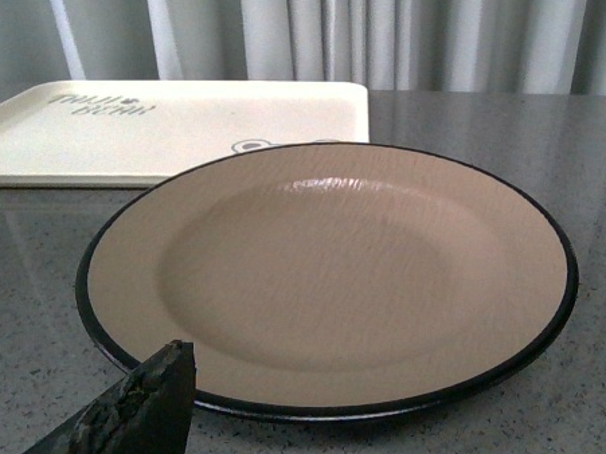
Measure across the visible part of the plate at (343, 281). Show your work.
Physical size ≈ 20.5 cm
Edge pixels: (77, 282), (577, 282)
Apparent size = 577 - 77 = 500 px
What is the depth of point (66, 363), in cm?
24.6
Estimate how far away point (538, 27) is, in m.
0.62
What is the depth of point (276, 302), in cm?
26.5
